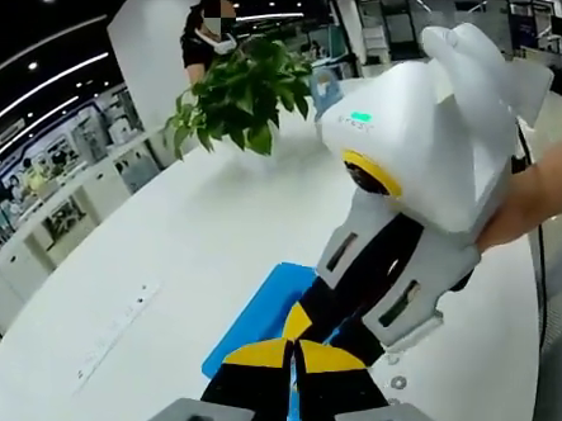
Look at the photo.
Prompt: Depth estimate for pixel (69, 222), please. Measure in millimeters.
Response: 3178

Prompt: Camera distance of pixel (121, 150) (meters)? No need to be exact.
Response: 2.32

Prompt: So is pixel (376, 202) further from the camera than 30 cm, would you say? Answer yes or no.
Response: no

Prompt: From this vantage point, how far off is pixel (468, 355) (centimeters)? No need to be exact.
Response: 20

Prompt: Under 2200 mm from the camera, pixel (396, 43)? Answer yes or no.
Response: no

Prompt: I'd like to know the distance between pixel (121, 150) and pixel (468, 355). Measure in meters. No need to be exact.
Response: 2.90

